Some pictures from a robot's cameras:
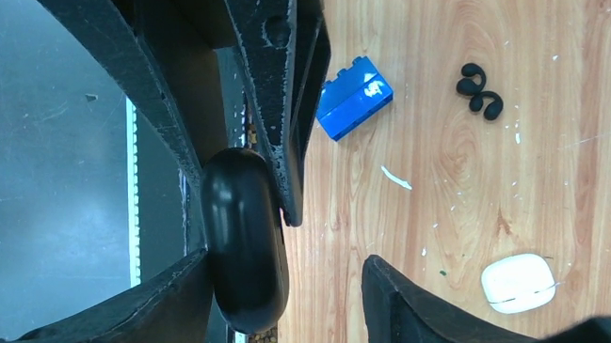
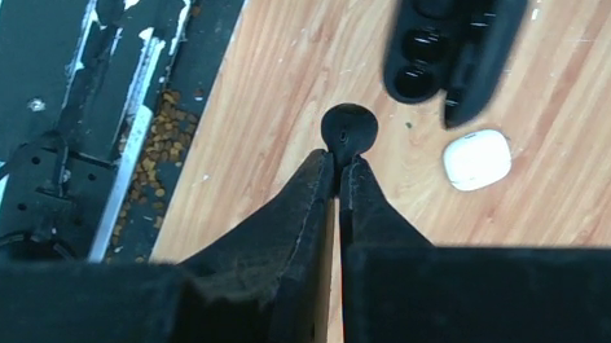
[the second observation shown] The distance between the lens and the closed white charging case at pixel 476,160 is 446mm.
